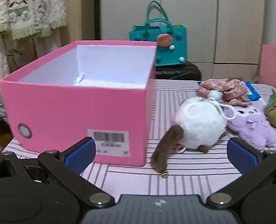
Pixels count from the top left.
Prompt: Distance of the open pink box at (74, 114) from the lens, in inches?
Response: approximately 9.3 in

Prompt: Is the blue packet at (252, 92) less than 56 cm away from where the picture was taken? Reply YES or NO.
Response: YES

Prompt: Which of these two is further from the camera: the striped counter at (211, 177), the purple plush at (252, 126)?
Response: the purple plush

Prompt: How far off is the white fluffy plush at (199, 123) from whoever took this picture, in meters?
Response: approximately 0.267 m

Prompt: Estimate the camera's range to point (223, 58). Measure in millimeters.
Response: approximately 1240 mm

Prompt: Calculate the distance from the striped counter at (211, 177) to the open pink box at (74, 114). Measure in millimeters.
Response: approximately 189 mm

